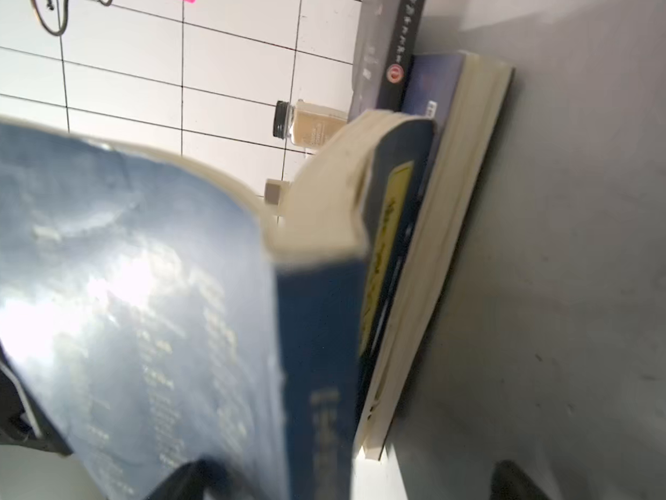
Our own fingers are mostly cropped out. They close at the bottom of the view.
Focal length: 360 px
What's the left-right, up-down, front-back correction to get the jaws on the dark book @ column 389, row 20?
Shift 1.9 cm right, 11.3 cm up and 15.2 cm forward.
